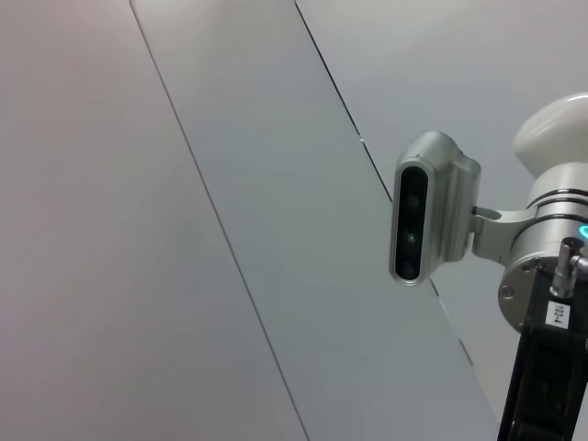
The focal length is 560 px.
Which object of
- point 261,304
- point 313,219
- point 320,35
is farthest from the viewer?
point 320,35

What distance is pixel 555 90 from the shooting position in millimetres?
781

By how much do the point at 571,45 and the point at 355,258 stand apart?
41.0 centimetres

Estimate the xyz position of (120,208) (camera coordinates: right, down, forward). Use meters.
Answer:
(-0.170, -0.015, 0.571)

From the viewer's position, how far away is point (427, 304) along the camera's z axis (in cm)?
91.9

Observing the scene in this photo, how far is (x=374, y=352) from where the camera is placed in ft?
2.525

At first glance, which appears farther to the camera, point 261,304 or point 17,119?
point 261,304

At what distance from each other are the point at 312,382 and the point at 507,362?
1.279ft

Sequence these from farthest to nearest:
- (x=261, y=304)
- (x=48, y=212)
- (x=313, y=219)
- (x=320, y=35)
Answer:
(x=320, y=35), (x=313, y=219), (x=261, y=304), (x=48, y=212)

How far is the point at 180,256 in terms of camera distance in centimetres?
60.0

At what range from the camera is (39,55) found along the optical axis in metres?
0.574

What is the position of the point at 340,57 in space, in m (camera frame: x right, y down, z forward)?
(0.088, -0.279, 0.945)

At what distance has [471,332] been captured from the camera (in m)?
0.922

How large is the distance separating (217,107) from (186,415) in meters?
0.395

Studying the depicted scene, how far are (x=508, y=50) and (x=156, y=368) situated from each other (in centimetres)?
64.0

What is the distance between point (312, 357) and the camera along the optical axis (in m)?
0.681

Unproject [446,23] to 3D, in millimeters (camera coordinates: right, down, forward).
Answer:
(235, -296, 836)

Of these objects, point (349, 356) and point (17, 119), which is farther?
point (349, 356)

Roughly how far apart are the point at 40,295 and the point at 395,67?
25.41 inches

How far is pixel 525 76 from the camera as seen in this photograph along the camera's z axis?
79.7 cm

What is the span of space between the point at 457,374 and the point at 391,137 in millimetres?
397

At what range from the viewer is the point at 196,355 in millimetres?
563
